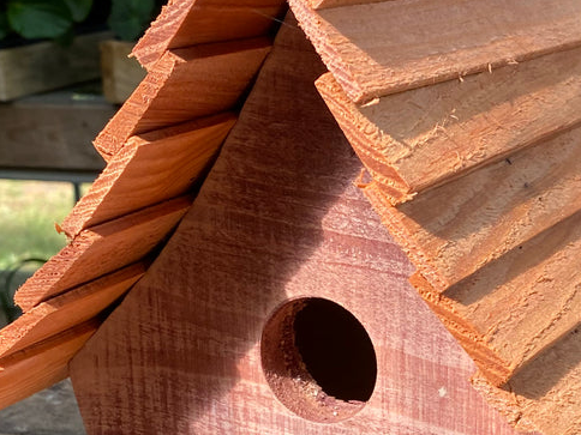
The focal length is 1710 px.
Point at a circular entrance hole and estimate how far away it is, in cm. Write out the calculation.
Pixel: (318, 360)
Endpoints: (286, 303), (352, 415)
Span in pixels = √((352 − 286)² + (415 − 303)²) = 130 px
Actual span ≈ 3.9 cm
Depth = focal length × actual span / span in pixels = 1710 × 3.9 / 130 = 51.3 cm
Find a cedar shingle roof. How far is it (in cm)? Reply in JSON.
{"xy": [445, 153], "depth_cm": 37.3}
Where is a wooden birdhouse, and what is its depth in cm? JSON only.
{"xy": [391, 313], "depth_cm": 40.5}
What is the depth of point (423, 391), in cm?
40.7
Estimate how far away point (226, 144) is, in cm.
40.7
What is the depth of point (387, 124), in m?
0.36
